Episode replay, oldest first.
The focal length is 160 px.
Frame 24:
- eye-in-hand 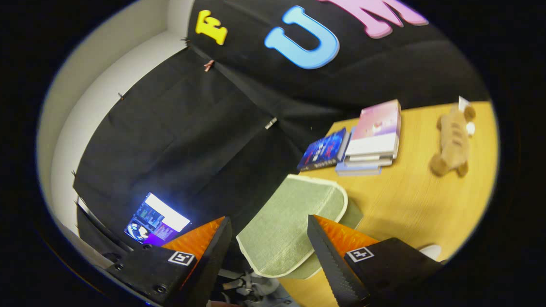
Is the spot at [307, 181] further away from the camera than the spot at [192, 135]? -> No
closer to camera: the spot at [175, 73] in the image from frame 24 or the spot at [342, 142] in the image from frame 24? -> The spot at [342, 142] in the image from frame 24
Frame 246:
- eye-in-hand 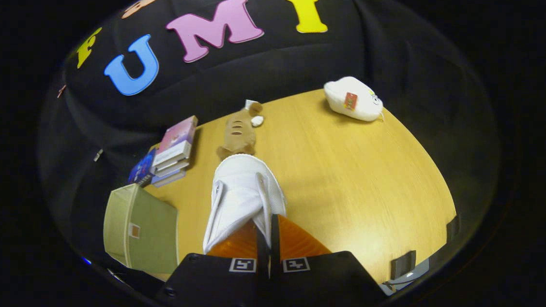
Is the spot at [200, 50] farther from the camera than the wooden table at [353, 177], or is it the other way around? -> The spot at [200, 50]
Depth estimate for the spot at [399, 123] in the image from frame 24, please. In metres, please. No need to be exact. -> About 0.36 m
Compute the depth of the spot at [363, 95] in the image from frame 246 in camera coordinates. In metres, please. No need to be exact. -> About 0.36 m
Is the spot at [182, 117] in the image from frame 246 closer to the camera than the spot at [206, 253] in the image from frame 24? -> No
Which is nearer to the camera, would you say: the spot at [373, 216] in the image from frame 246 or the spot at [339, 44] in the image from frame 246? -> The spot at [373, 216] in the image from frame 246
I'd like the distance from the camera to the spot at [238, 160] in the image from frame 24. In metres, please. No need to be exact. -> About 1.09 m
